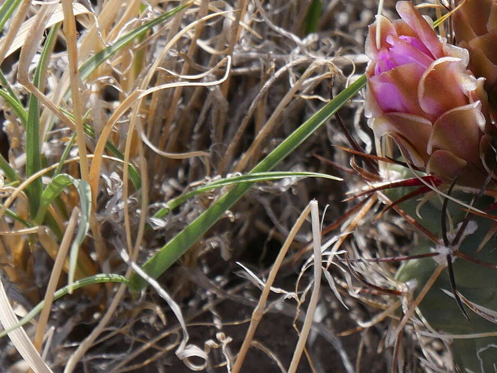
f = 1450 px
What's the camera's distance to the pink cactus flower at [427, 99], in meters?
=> 0.198
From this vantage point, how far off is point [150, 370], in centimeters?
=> 26.6
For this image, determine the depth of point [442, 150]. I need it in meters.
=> 0.202
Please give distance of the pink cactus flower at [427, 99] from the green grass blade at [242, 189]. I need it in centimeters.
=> 4.9
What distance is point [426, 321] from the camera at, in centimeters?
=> 22.2
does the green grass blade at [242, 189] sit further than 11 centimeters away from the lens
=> Yes.
